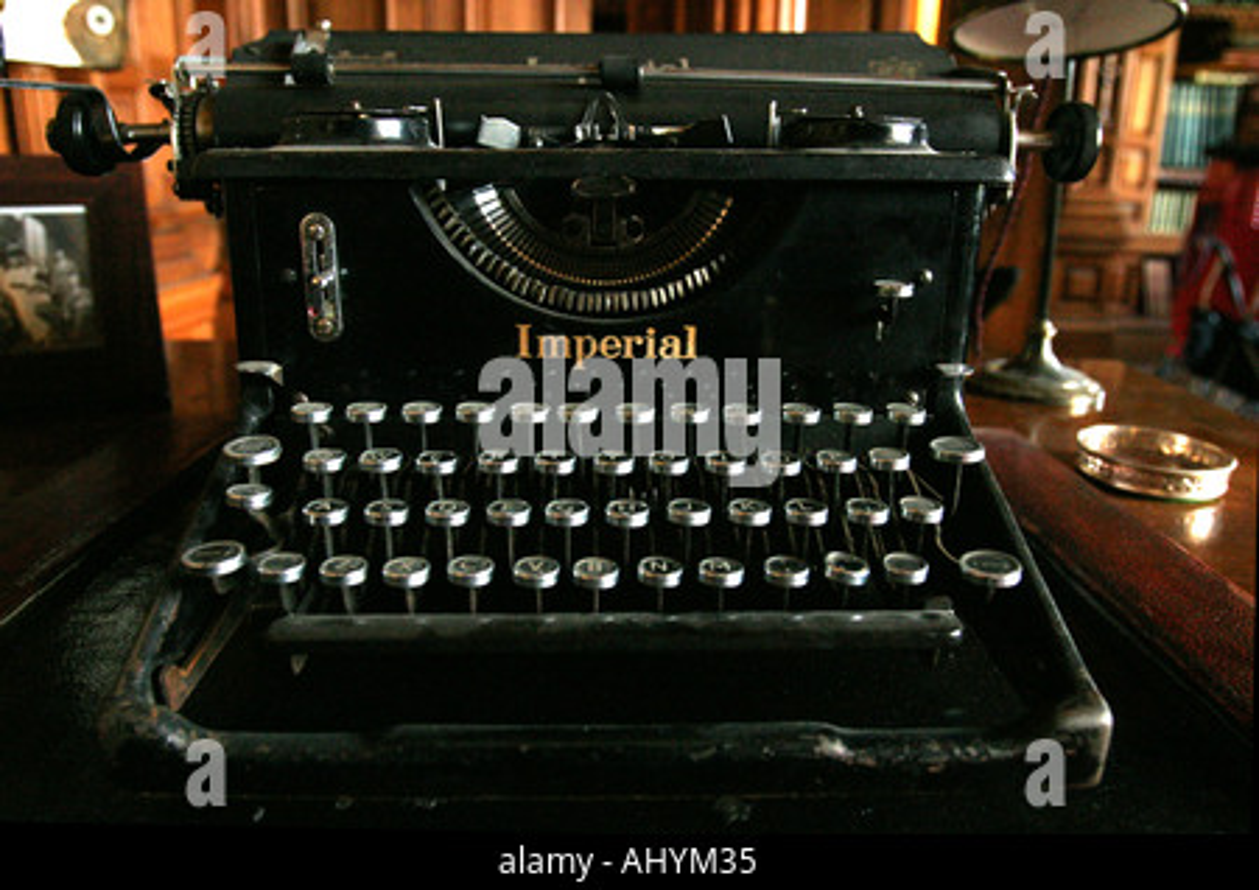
How far is the spot at [532, 286] from where the picture was taken?
(a) 37.3 in (b) 19.2 in
Answer: (b) 19.2 in
How far is the spot at [762, 230] from where the picture was taken?
(a) 12.2 in (b) 19.2 in
Answer: (b) 19.2 in
How far is the metal lever seen at [320, 278] from where the picture was taken?
(a) 18.7 in (b) 9.6 in (c) 71.4 in (d) 36.6 in
Answer: (a) 18.7 in
